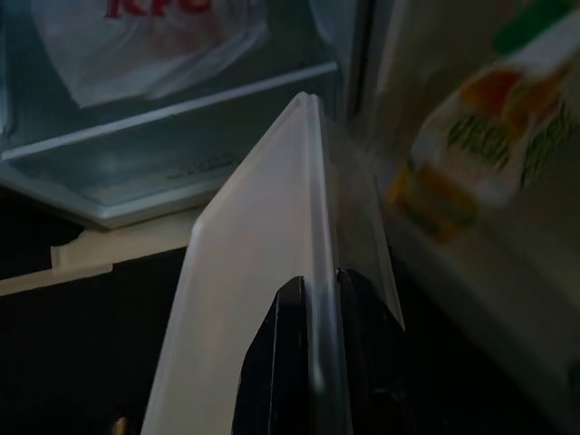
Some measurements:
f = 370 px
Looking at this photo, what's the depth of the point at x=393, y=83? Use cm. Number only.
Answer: 28.9
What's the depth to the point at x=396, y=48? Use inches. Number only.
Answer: 10.1
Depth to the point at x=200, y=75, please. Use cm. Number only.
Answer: 43.5
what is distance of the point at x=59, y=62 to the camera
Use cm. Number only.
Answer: 40.8
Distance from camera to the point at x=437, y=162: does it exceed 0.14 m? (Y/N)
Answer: Y
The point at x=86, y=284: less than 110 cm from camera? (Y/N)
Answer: Y
